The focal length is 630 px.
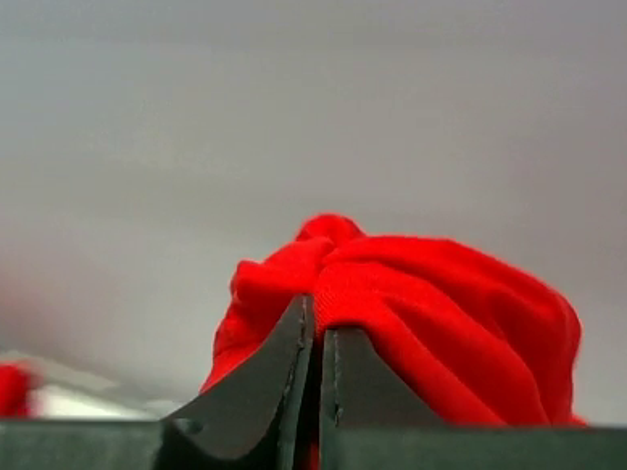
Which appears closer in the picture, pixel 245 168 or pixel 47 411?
pixel 245 168

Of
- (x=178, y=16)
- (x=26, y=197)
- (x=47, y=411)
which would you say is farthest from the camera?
(x=47, y=411)

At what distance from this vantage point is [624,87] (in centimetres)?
39.0

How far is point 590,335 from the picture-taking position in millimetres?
519

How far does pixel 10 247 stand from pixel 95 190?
0.731ft

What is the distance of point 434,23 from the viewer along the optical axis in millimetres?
417

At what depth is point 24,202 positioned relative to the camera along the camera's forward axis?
2.478ft

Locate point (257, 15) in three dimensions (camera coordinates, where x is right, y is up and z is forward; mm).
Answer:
(-41, 163, 471)

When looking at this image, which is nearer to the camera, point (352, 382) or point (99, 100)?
point (352, 382)

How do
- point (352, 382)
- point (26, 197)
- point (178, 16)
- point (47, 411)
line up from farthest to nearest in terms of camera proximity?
point (47, 411) > point (26, 197) > point (178, 16) > point (352, 382)

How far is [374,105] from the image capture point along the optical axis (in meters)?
0.48

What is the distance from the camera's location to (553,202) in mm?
460

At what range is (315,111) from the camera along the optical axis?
1.653ft

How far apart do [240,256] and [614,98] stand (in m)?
0.39

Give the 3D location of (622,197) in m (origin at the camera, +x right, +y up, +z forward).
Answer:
(0.220, 0.027, 0.434)

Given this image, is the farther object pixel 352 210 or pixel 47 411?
pixel 47 411

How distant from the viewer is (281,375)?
0.306ft

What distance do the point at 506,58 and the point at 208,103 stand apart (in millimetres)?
255

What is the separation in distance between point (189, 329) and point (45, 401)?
0.32 meters

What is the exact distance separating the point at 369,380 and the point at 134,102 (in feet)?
1.77

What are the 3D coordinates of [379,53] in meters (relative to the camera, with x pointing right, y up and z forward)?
(0.048, 0.129, 0.448)

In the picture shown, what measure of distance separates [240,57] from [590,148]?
0.893 ft

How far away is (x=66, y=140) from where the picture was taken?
25.83 inches
